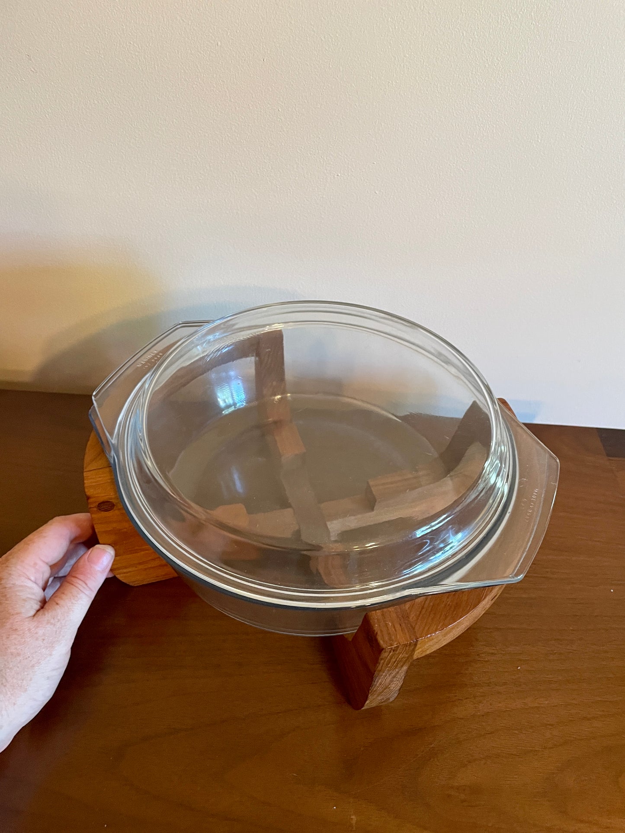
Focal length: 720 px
Would you mind estimating how wide the clear glass lid is (m)? Return JSON. -> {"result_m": 0.190}
Would you mind estimating how wide the teak wood stand near 318,525 is (m)? Return JSON. -> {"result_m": 0.233}
Give me the range from the camera to the clear glass lid. (Unit: m) Return JSON. -> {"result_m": 0.473}
Please tell me the depth of the teak wood stand near 318,525 as seen from the camera. (Unit: m) Return JSON. -> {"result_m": 0.410}
The clear glass lid, length end to end (m)? Return JSON. -> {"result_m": 0.289}
Calculate the distance from the teak wood stand near 318,525 to the clear glass lid near 321,458. (Unit: m) Return JSON. -> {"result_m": 0.072}
